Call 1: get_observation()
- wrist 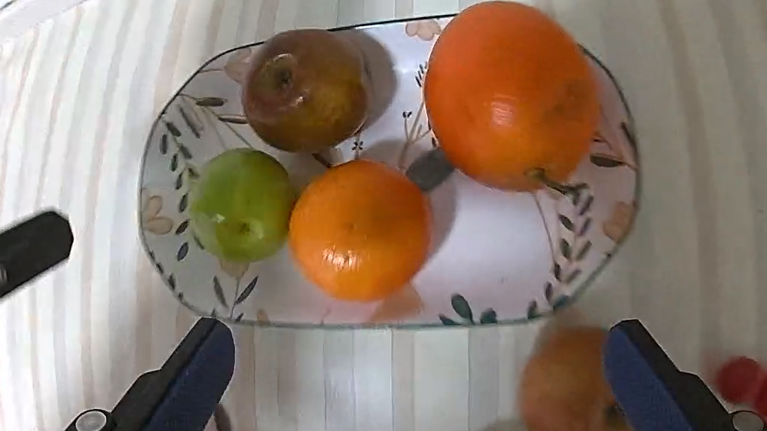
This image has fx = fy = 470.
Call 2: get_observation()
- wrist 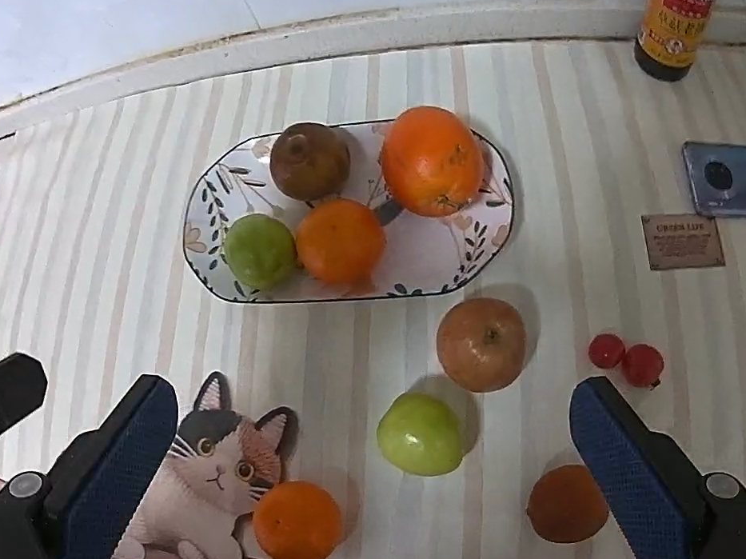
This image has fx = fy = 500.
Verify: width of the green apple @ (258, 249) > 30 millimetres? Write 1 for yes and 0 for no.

1

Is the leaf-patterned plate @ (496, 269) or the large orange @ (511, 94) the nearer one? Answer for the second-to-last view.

The large orange

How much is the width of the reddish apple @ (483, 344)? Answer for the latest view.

60 millimetres

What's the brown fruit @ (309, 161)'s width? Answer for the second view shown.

65 millimetres

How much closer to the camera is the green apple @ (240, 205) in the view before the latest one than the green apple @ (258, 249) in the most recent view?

152 millimetres

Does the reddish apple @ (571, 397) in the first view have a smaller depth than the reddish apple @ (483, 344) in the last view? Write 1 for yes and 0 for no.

1

